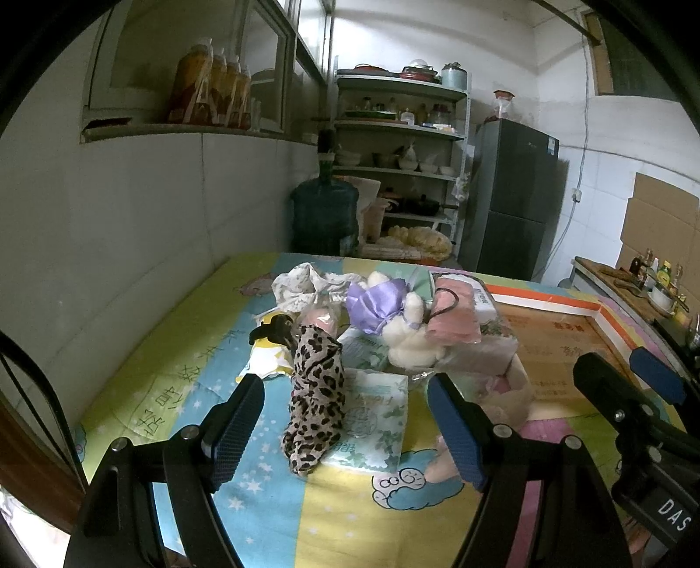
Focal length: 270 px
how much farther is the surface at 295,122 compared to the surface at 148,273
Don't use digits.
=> Eighty-seven centimetres.
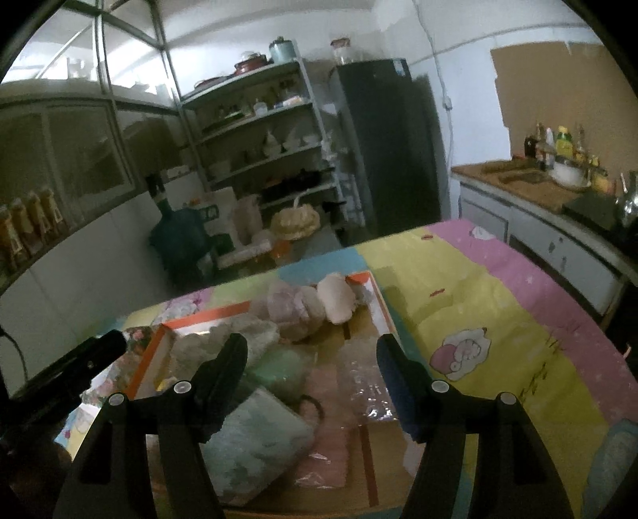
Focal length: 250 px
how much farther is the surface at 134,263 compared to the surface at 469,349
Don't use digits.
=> Sixty-two centimetres.
